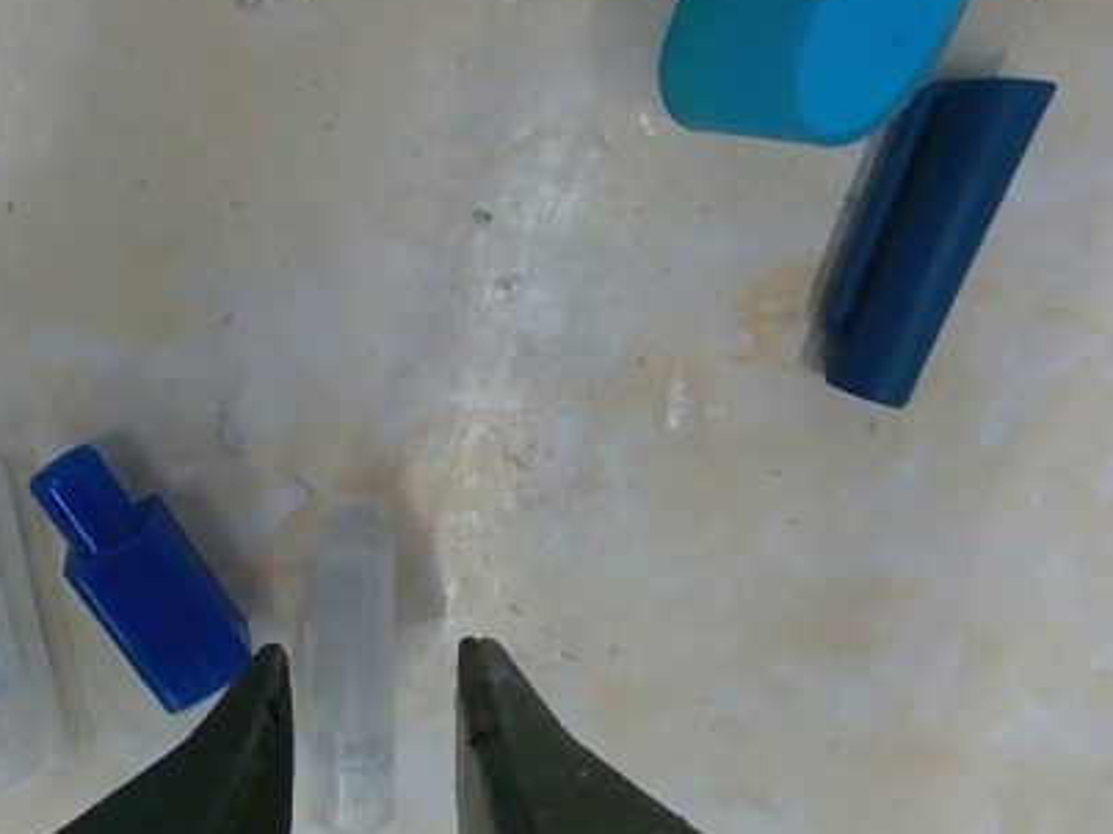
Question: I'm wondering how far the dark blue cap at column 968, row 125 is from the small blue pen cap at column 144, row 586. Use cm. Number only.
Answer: 11.1

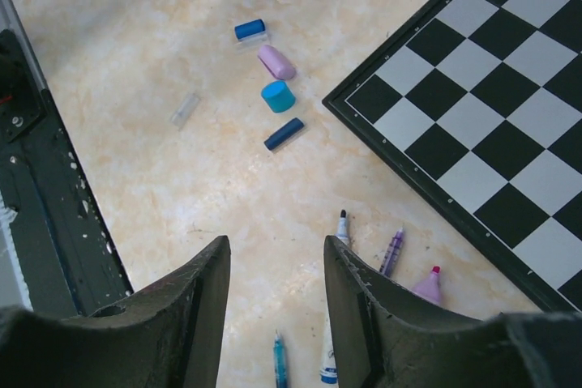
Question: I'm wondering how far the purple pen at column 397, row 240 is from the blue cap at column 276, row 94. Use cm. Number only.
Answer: 17.1

